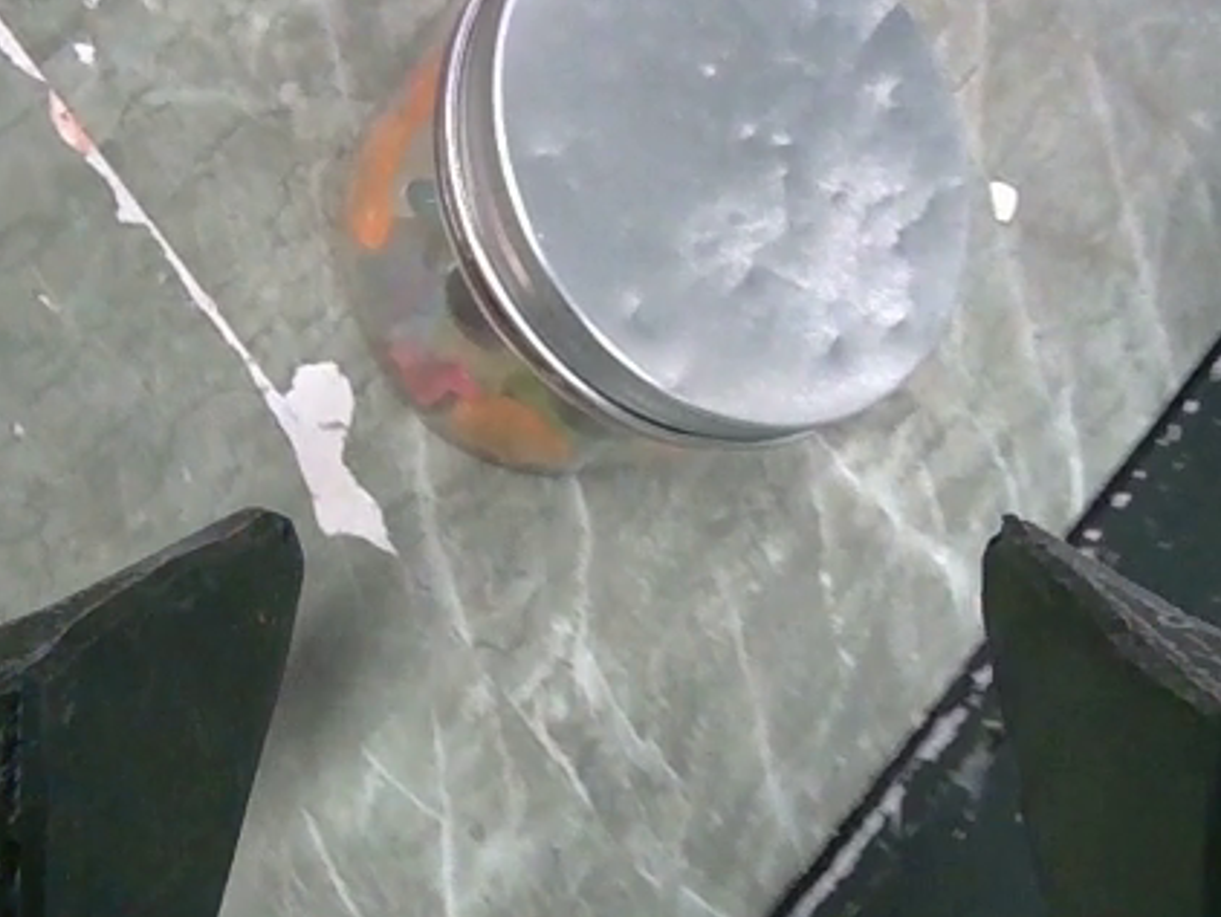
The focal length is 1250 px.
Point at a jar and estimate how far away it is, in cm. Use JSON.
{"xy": [658, 215], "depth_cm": 16.4}
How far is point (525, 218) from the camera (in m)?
0.153
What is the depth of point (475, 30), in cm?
16.3
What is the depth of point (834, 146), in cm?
18.3
